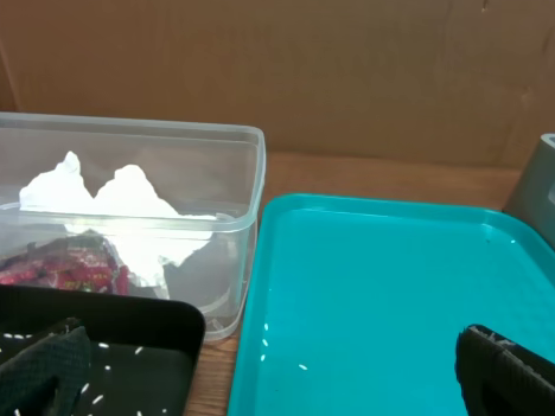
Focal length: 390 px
Operator: Question for the scene: gripper goes 8 inches ahead in its facing direction — is the black tray at (49,300) still beyond it?
Robot: No.
Operator: In which lateral direction, left or right, does the black tray at (49,300) sit relative to the gripper?
Robot: Left.
